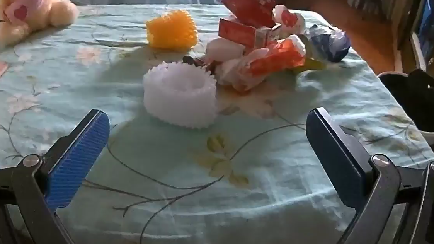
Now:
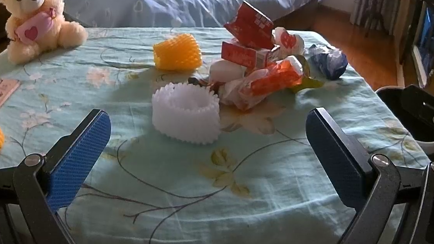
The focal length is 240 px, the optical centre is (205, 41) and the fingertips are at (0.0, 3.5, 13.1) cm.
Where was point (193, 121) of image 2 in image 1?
[187, 104]
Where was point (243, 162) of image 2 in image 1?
[242, 150]
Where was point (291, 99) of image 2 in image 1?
[292, 81]
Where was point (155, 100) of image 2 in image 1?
[147, 81]
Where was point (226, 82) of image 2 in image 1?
[223, 62]
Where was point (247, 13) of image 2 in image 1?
out of view
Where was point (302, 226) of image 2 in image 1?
[304, 221]
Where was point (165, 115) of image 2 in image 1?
[158, 97]
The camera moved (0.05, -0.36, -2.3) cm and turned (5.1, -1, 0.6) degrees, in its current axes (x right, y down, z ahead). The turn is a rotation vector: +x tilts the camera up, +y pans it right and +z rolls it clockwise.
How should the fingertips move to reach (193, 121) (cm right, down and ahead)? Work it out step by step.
In image 1: (187, 104)
Lens distortion: small
With the camera's turn undone = (187, 104) rotated by (-5.1, 1, -0.6) degrees = (192, 128)
Disparity in y = 128 − 121 = 7 px, too small to triangulate
Depth by eye ≈ 24.6 cm
Right of the camera ≈ -1.3 cm
Down from the camera ≈ 8.5 cm
Offset = (right, down, depth) − fingertips = (-1.3, 8.5, 24.6) − (0.0, 3.5, 13.1) = (-1.3, 5.0, 11.5) cm
Between the fingers? no
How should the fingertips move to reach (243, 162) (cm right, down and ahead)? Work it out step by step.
In image 1: (242, 150)
Lens distortion: too large to triangulate
Depth by eye ≈ 23.6 cm
Right of the camera ≈ 4.1 cm
Down from the camera ≈ 13.2 cm
Offset = (right, down, depth) − fingertips = (4.1, 13.2, 23.6) − (0.0, 3.5, 13.1) = (4.1, 9.7, 10.5) cm
Between the fingers? no
